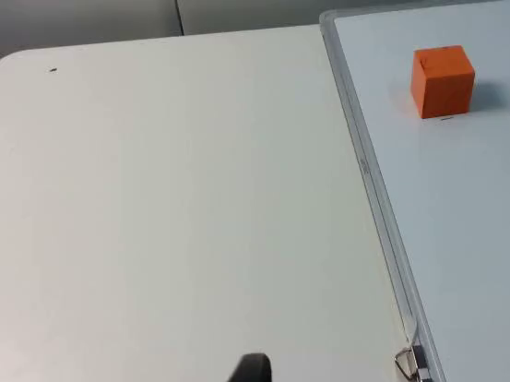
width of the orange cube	2.6 in
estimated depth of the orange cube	22.4 in
